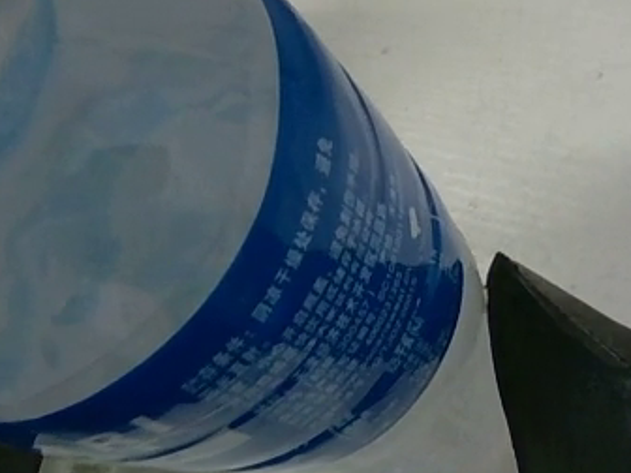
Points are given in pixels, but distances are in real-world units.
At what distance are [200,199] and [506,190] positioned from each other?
0.563 feet

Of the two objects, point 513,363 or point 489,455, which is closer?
point 513,363

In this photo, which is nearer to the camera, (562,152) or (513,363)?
(513,363)

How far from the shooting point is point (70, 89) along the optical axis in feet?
0.238

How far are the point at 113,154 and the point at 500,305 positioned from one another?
9.1 centimetres

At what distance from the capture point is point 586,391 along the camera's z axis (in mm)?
99

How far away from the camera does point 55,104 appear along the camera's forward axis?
0.071 meters

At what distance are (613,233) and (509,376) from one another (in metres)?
0.094

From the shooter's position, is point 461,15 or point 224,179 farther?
point 461,15

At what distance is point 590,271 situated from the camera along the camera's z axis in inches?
8.32

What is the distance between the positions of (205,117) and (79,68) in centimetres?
1.4

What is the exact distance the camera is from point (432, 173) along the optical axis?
239 mm

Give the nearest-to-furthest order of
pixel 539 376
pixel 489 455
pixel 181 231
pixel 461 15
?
pixel 181 231 → pixel 539 376 → pixel 489 455 → pixel 461 15

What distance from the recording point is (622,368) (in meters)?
0.091

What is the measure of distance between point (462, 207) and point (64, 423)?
0.173 meters

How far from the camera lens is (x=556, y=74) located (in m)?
0.234

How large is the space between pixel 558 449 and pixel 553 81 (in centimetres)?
15.3

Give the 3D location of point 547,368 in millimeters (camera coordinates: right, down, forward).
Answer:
(36, 20, 115)

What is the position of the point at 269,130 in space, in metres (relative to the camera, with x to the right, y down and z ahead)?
(-0.005, -0.011, 0.075)

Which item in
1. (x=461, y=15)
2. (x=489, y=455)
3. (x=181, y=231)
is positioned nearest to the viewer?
(x=181, y=231)

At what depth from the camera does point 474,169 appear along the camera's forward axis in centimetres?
23.4

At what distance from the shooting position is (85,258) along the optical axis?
0.071 m

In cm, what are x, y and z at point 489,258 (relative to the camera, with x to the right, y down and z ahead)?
(5.2, 0.6, 22.3)
